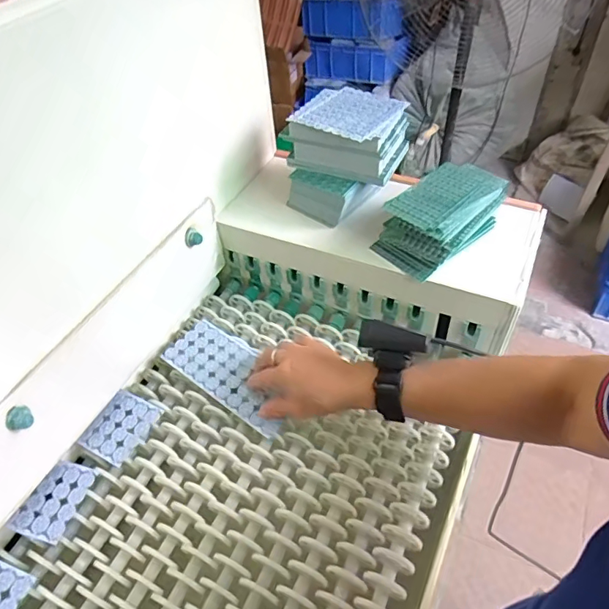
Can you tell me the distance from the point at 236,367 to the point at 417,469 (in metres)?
0.25

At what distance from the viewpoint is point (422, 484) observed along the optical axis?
1.758 ft

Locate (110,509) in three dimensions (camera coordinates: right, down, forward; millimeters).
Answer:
(-213, 224, 537)

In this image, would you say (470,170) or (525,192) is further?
(525,192)

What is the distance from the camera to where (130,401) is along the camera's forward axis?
0.61 metres

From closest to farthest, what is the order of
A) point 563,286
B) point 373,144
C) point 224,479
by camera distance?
point 224,479 → point 373,144 → point 563,286

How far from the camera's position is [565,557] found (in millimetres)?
837

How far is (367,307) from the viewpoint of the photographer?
674 millimetres

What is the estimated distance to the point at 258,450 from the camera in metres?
0.56

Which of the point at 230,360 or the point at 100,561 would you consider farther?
the point at 230,360

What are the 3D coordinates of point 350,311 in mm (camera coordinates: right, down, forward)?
(65, 10, 697)

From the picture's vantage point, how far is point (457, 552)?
136.6 cm

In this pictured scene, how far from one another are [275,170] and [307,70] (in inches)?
82.65

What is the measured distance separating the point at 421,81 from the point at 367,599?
2455mm

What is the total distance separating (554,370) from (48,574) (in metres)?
0.53

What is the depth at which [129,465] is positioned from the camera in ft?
1.85

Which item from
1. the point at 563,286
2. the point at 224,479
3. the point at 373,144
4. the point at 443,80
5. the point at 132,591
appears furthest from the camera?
the point at 443,80

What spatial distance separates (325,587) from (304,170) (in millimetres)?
488

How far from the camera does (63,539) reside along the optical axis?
0.51m

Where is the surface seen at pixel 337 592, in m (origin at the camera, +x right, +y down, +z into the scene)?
(0.032, 0.275, 0.470)

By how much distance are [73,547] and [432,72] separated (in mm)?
2485

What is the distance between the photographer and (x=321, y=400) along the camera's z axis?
0.53m
